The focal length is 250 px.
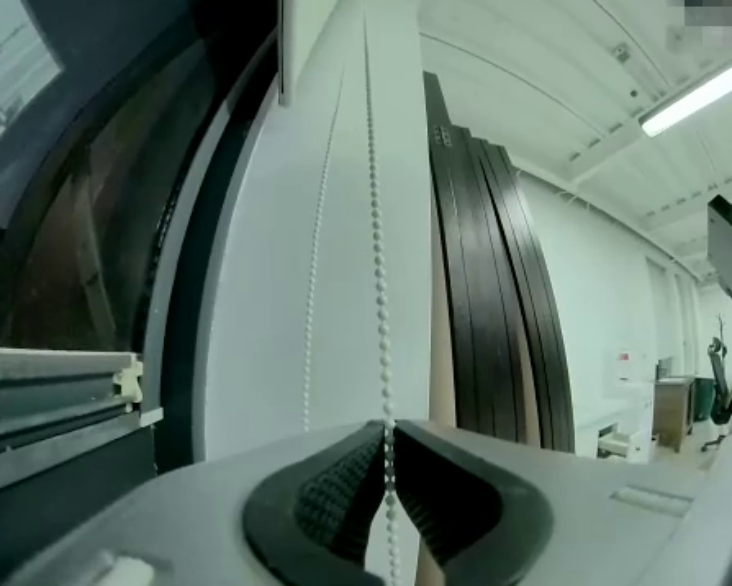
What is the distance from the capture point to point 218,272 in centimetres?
24.4

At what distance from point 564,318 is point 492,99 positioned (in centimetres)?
172.9

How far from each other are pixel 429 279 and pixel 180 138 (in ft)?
1.010

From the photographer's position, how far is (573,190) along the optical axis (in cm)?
182.7

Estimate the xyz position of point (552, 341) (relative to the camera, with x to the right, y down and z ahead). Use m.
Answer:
(0.454, 0.116, 0.502)

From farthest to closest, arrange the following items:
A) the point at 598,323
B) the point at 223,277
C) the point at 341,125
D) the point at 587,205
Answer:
the point at 587,205, the point at 598,323, the point at 341,125, the point at 223,277

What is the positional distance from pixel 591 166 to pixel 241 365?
2.650 meters

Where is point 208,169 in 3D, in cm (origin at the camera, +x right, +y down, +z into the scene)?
(-17.4, -13.7, 23.5)

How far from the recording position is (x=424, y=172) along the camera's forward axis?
331 mm

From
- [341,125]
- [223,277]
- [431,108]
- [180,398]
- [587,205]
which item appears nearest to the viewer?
[180,398]

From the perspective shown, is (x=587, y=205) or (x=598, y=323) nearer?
(x=598, y=323)

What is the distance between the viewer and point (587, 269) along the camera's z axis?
1.767 meters

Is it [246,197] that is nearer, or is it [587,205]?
[246,197]

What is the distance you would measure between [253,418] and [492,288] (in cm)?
48.9

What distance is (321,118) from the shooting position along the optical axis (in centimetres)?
31.9

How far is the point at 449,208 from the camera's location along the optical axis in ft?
1.293

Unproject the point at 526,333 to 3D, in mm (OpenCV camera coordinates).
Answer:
(368, 91, 496)

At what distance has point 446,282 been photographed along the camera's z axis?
36.5 cm

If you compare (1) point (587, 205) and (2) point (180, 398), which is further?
(1) point (587, 205)

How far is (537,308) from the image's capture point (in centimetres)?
51.2

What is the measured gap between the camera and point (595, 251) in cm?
186.0

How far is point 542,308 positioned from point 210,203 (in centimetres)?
66.9

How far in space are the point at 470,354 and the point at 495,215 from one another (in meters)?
0.390
